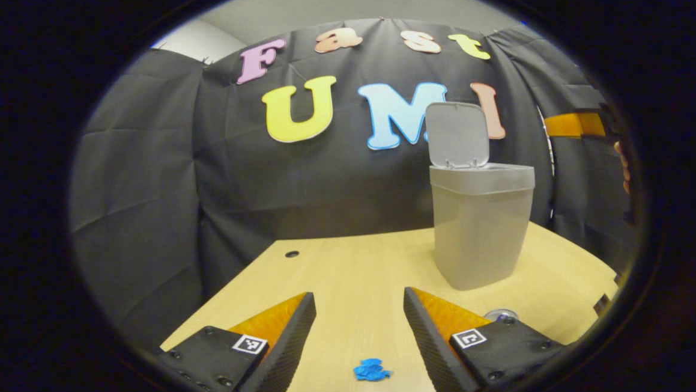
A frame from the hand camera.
how far pixel (199, 165) from pixel (407, 104)
(in m)
1.111 meters
Between pixel (407, 104) and pixel (320, 301), what's closest to the camera?
Pixel (320, 301)
Is the separation between pixel (439, 210) and the camera under 1 meter? (yes/no)
Yes
Please report the distance between the lens and pixel (248, 192). (in m)
0.840 meters
Depth of pixel (199, 165) from the viewer in m?
0.839 meters
what depth is pixel (262, 123) at
(in m)
0.778 meters
Depth to pixel (292, 275), please. (in m)
0.532 meters
